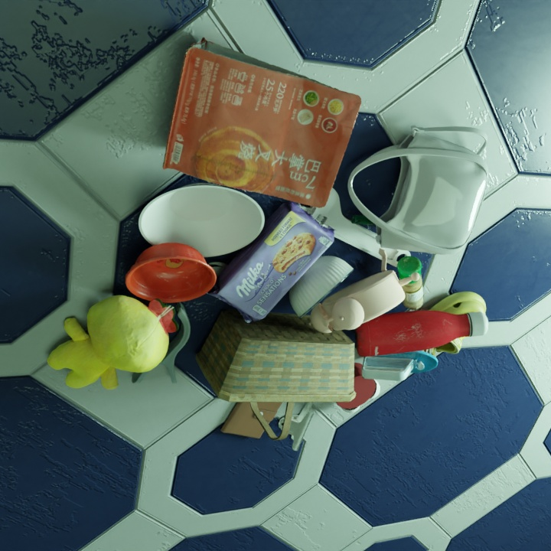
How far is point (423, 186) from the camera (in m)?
1.062
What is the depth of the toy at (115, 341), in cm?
105.5
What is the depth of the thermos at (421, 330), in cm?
126.2
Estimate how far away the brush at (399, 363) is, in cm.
129.4
